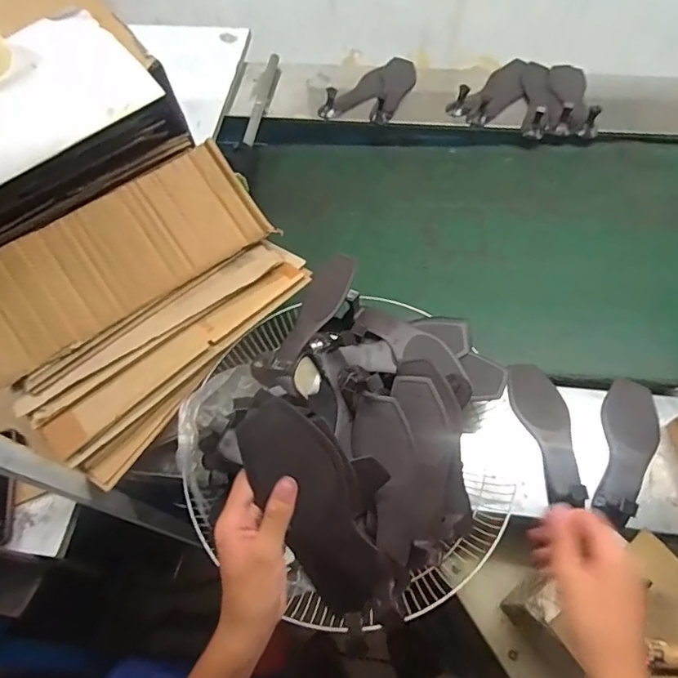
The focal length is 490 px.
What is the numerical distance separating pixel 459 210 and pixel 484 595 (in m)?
0.690

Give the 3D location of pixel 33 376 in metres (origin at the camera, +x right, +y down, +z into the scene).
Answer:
(-0.424, 0.053, 0.675)

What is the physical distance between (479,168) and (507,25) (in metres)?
1.002

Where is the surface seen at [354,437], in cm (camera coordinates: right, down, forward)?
(2.0, 12.3, 60.7)

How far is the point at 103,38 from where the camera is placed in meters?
0.699

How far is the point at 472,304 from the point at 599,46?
1451 mm

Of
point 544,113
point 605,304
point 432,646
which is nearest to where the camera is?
point 605,304

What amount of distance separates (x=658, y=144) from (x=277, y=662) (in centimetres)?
149.2

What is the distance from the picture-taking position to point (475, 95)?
1.027 meters

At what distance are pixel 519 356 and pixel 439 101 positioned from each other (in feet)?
2.041

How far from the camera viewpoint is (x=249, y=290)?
74.2 centimetres

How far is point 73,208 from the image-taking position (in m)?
0.749

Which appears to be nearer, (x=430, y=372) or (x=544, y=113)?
(x=430, y=372)

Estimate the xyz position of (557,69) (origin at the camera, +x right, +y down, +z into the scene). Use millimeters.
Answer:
(486, -599, 1083)

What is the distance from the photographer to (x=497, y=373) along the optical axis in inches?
26.42

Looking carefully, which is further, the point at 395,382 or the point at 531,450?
the point at 531,450

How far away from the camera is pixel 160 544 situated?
1.259 meters

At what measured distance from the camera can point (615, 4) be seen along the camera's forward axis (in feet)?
5.256

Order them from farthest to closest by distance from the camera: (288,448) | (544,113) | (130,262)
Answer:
(544,113), (130,262), (288,448)

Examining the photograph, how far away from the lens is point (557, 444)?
699 mm

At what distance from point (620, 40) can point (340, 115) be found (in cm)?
127.4

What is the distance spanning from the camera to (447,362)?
673 mm

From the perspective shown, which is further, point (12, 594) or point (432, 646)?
point (432, 646)
